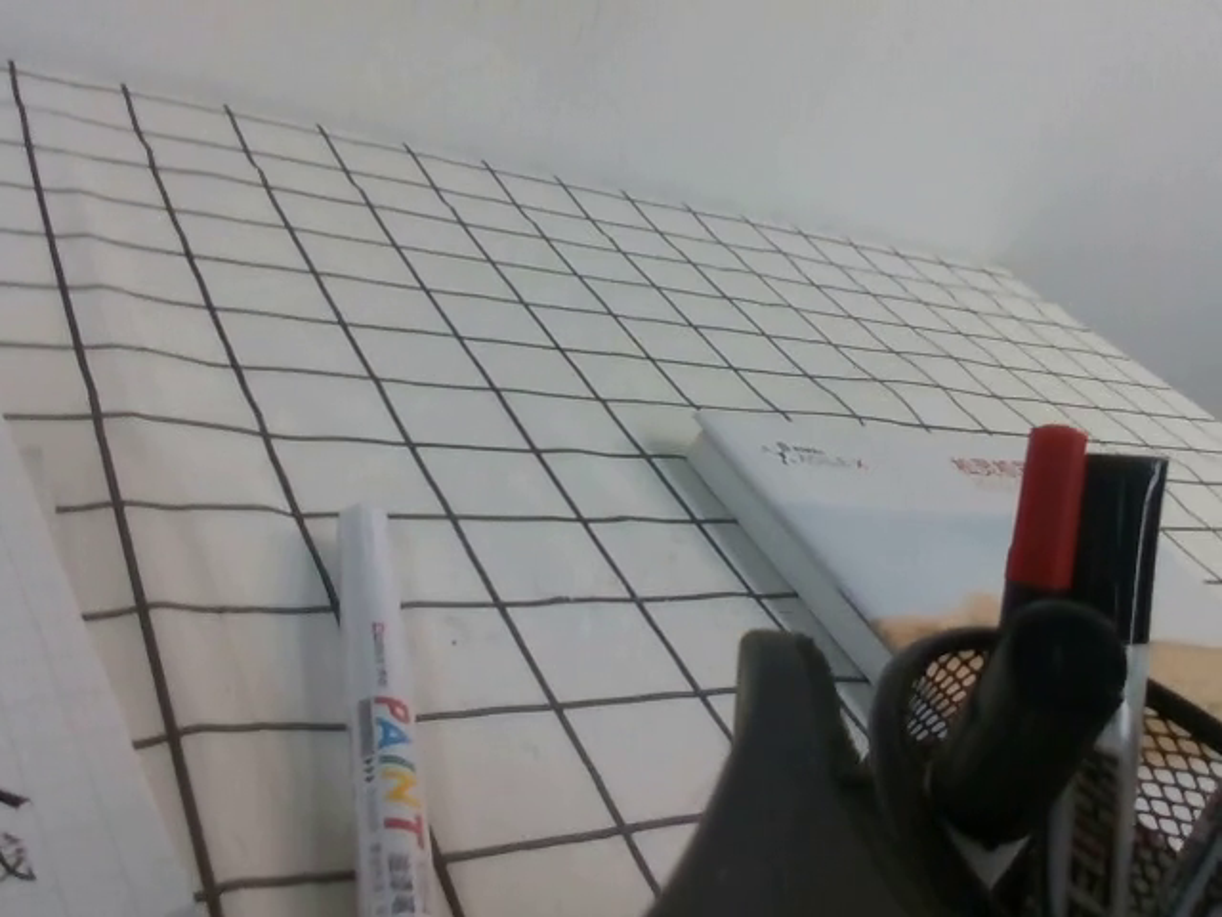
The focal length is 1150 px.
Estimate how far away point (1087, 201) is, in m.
0.901
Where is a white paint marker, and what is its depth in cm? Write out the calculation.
Pixel: (384, 736)
Opposite edges: (350, 713), (413, 709)
Apparent size = √((413 - 350)² + (713 - 709)²) = 63 px
True size ≈ 1.4 cm
Depth = focal length × true size / apparent size = 1150 × 1.4 / 63 = 25.6 cm
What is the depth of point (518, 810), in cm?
26.3
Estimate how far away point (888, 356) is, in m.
0.633
